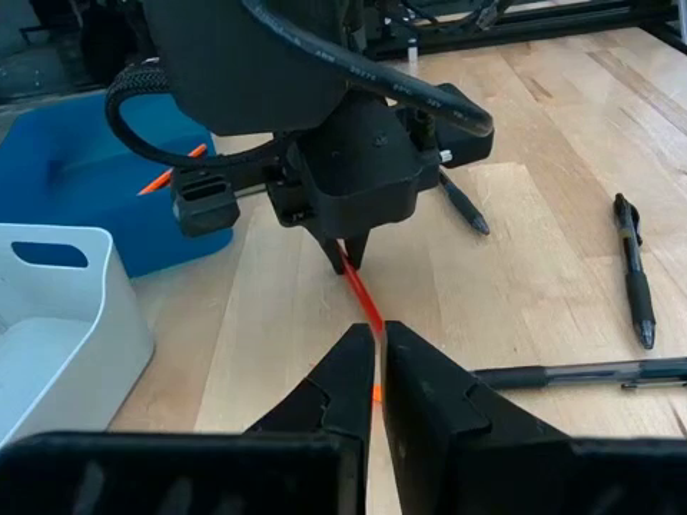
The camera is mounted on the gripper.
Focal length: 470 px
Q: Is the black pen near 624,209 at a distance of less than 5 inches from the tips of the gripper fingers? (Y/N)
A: N
